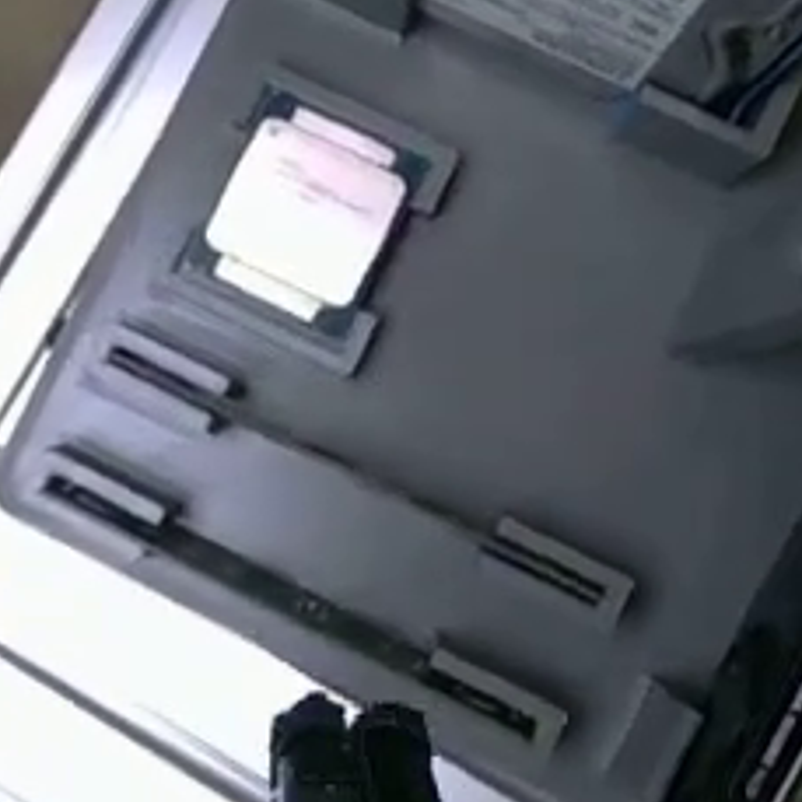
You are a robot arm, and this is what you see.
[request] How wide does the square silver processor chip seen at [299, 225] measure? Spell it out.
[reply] Four centimetres.
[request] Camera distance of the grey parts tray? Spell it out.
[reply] Thirty-five centimetres.
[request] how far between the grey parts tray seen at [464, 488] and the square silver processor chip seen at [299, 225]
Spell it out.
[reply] Eight centimetres.
